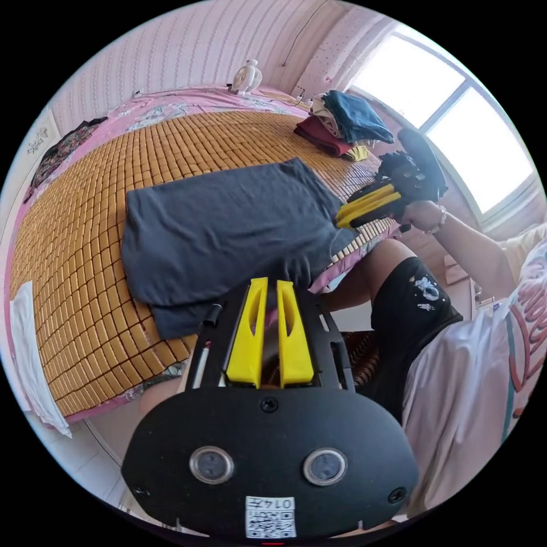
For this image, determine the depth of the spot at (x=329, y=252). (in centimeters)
37.5 centimeters
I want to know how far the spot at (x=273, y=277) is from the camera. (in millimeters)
307 millimeters
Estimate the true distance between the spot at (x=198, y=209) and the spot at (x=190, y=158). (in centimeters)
22.7 centimeters
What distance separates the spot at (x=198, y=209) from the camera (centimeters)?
30.6 centimeters
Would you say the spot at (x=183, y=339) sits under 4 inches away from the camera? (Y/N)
N
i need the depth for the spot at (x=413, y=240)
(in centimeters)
145.0 centimeters
